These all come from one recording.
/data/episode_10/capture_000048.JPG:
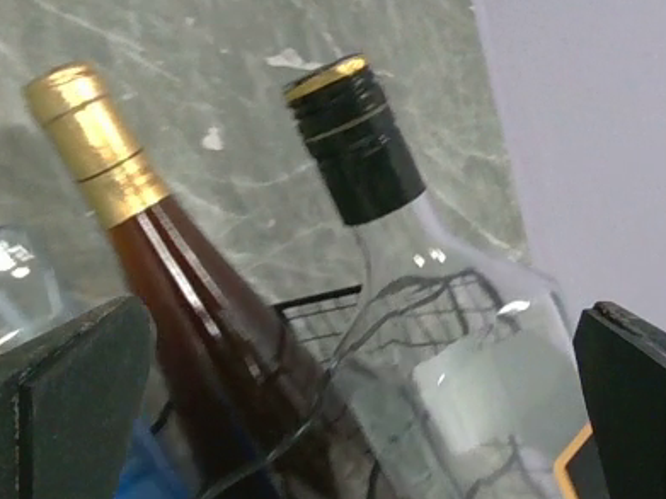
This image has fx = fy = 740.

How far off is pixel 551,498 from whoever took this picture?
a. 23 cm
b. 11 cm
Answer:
a.
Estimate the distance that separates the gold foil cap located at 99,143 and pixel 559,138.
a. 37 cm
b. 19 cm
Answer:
a.
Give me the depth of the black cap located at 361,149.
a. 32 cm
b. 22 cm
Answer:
b.
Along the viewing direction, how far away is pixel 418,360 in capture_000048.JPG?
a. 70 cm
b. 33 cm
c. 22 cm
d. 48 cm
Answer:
c.
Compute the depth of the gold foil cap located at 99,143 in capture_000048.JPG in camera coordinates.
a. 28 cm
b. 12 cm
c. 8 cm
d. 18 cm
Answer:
a.
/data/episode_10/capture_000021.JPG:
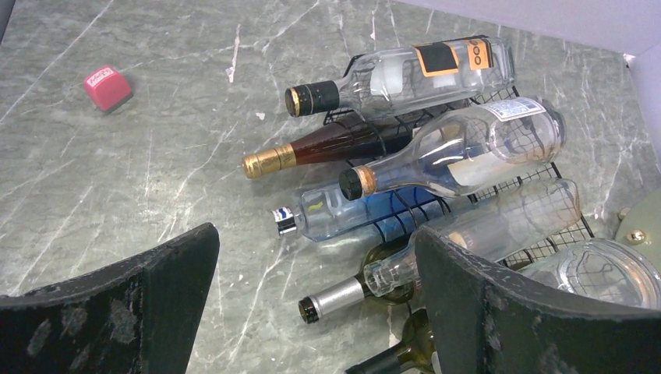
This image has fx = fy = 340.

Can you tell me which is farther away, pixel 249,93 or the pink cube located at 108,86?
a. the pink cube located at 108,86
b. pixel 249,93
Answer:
b.
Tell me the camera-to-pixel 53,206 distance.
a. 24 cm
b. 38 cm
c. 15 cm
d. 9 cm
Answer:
b.
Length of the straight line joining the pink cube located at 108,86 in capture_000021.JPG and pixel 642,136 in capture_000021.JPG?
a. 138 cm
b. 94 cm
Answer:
b.
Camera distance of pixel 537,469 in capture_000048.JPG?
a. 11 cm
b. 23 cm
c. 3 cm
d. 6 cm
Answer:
b.
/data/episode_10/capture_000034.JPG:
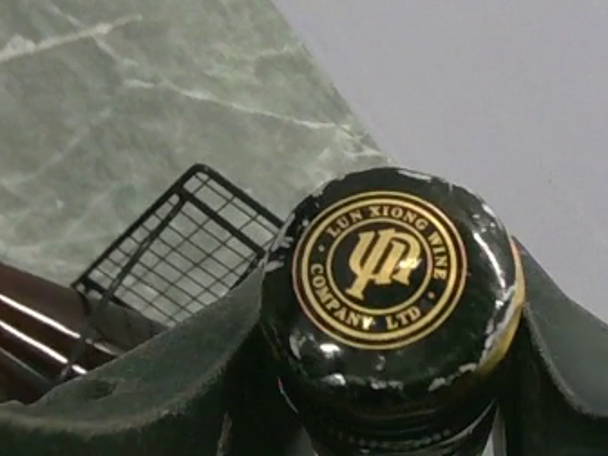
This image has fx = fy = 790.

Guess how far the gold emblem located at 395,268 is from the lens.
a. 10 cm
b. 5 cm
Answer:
a.
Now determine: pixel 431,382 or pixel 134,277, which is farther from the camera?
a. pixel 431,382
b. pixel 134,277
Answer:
b.
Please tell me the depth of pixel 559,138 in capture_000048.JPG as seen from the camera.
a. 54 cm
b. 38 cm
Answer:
a.
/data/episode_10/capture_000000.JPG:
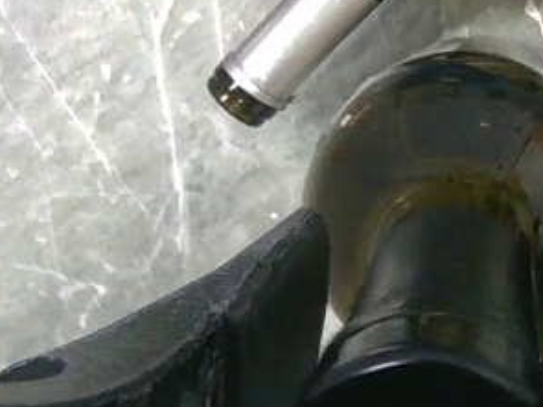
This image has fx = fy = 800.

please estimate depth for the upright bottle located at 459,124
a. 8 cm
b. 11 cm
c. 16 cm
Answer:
c.
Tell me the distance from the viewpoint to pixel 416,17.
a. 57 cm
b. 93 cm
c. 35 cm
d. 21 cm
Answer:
c.
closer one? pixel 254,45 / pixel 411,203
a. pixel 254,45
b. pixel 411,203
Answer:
b.
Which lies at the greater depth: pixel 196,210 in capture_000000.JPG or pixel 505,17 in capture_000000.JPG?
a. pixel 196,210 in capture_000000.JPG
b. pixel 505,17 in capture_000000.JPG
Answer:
a.
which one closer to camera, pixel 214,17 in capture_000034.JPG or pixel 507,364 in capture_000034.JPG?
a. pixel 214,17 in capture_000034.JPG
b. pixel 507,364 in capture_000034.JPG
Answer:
b.
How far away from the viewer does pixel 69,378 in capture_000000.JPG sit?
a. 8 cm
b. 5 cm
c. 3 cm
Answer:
a.
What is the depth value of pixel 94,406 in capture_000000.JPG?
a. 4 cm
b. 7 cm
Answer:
b.
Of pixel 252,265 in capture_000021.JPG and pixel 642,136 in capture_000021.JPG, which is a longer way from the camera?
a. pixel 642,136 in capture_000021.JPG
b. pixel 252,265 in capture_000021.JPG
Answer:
a.
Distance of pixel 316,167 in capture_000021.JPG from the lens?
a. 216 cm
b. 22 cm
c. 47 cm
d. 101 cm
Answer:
c.
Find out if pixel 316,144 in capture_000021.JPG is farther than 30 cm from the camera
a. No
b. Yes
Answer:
b.
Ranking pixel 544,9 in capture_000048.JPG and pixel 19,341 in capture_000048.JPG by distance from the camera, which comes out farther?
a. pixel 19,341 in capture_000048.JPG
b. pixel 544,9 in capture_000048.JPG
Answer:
b.
